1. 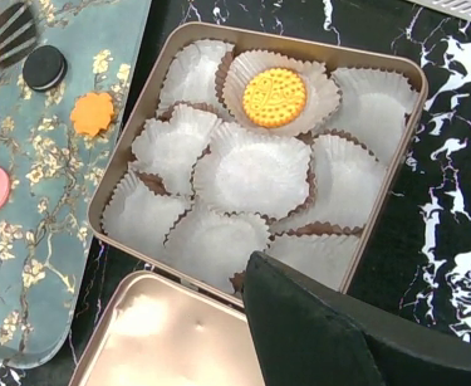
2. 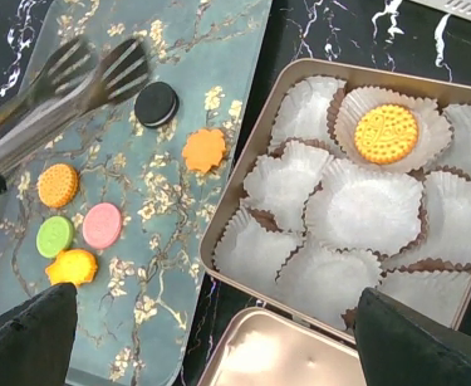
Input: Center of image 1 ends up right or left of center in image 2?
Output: right
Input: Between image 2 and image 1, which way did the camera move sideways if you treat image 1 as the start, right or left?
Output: left
